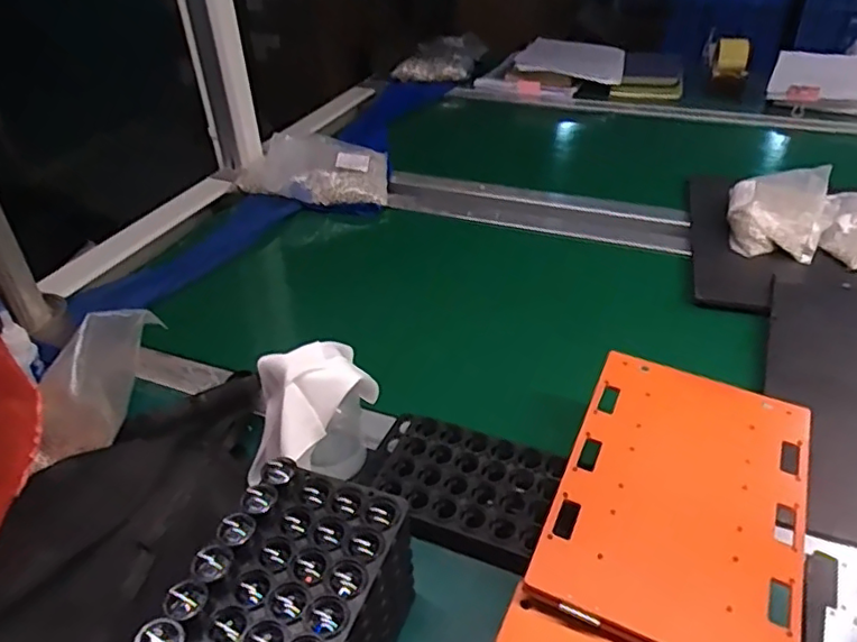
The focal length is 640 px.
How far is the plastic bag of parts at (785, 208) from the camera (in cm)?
83.7
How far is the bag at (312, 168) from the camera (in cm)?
102.6
